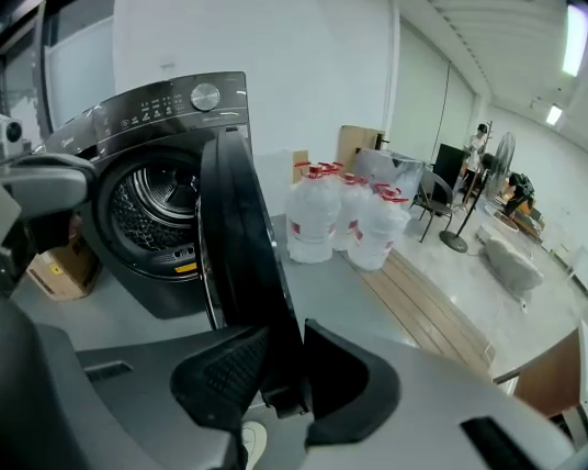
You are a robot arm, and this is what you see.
Input: Does pixel (350, 105) or pixel (413, 295) sit farther from the camera?
Output: Measured from the camera, the farther of pixel (350, 105) and pixel (413, 295) is pixel (350, 105).
Input: Please report the distance between the lens and pixel (306, 279). A rough figure will do.
Output: Pixel (306, 279) sits 90 centimetres from the camera.
Input: what is distance of pixel (159, 131) to the camera
A rough figure will do.
Output: The depth of pixel (159, 131) is 29 centimetres.
Input: Could you estimate how far pixel (436, 165) is from the camera? A rough figure will do.
Output: From the viewpoint of this photo, pixel (436, 165) is 200 centimetres away.
Input: What's the z-distance of pixel (283, 96) from the camera? A rough figure will do.
Output: The z-distance from the camera to pixel (283, 96) is 106 centimetres.
Input: Roughly how far is pixel (350, 105) from pixel (283, 96) in the actual scene? A rough figure will do.
Output: The vector from pixel (350, 105) to pixel (283, 96) has a length of 67 centimetres.
